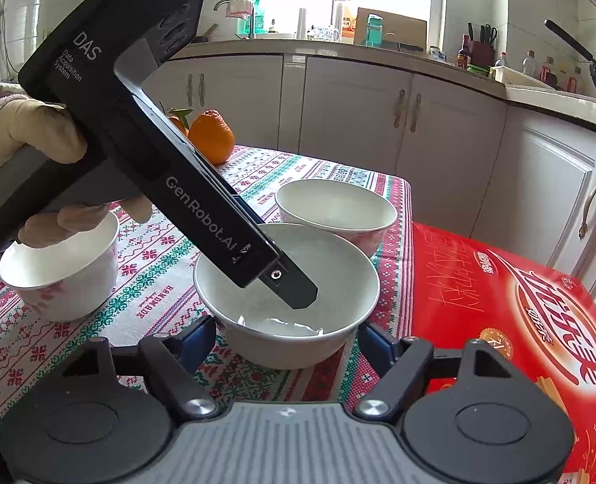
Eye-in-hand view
Comparing the spot at pixel (372, 344) and the spot at pixel (511, 176), the smaller distance from the camera belongs to the spot at pixel (372, 344).
Looking through the camera, the spot at pixel (189, 358) is about 103 mm away.
Of the spot at pixel (88, 194) and the spot at pixel (365, 164), the camera is farther from the spot at pixel (365, 164).
The spot at pixel (365, 164) and the spot at pixel (260, 41) are 611 mm apart.
